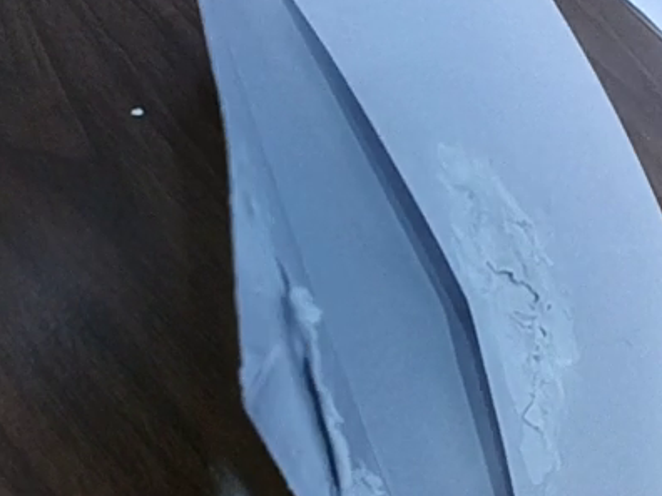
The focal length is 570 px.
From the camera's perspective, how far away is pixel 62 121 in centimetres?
13.8

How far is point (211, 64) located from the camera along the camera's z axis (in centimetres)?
15.6

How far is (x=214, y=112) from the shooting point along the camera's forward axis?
0.149m

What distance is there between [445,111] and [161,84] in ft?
0.271

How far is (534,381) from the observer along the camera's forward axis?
13.5cm

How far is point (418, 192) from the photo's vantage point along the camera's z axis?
0.150m

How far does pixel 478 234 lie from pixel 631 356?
0.191 ft

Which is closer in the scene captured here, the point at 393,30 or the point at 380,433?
the point at 380,433

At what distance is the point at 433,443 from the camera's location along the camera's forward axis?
0.405 feet

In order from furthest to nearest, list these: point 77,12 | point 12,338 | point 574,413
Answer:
point 77,12 → point 574,413 → point 12,338

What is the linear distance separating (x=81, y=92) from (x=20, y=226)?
0.042m

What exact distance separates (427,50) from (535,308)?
0.289 feet

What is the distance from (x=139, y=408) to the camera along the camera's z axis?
114 mm

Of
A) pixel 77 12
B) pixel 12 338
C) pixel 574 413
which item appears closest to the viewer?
pixel 12 338

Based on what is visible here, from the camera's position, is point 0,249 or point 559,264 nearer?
point 0,249

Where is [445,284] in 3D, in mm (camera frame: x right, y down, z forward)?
(29, 9, 140)

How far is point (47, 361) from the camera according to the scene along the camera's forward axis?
0.113 metres

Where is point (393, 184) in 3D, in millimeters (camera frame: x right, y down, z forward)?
(16, -17, 149)

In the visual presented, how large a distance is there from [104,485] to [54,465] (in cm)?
1.2

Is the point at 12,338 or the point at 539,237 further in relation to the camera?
the point at 539,237

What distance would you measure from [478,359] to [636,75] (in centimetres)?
15.3

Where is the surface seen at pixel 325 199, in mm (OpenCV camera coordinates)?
(-1, -12, 143)

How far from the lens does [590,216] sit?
16.3 centimetres
